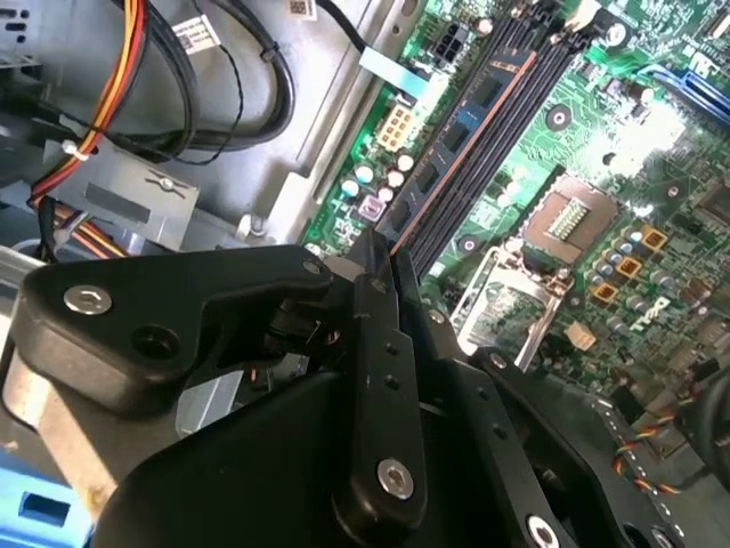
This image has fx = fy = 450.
Tell me the distance from the camera to pixel column 568, row 288. Answer: The camera is 25.1 cm from pixel column 568, row 288.
From where the camera stands, is pixel column 463, row 66 or pixel column 621, row 502 closer? Answer: It's pixel column 621, row 502.
Depth estimate for pixel column 91, row 266, please. Answer: About 7.5 cm from the camera.
please estimate depth for pixel column 410, row 441 Answer: Maybe 7.0 cm.
